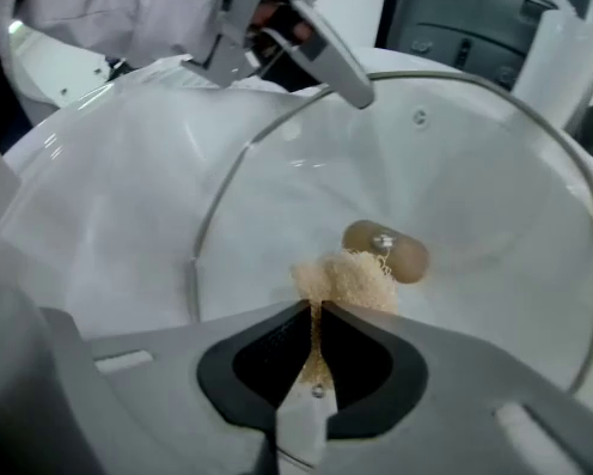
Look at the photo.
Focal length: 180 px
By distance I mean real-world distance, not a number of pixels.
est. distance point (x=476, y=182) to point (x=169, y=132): 32.2 cm
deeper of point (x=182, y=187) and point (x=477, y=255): point (x=182, y=187)
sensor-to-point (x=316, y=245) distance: 20.4 cm
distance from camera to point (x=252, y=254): 19.1 cm
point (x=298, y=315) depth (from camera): 10.0 cm
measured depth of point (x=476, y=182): 10.6 cm
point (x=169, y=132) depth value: 16.8 cm
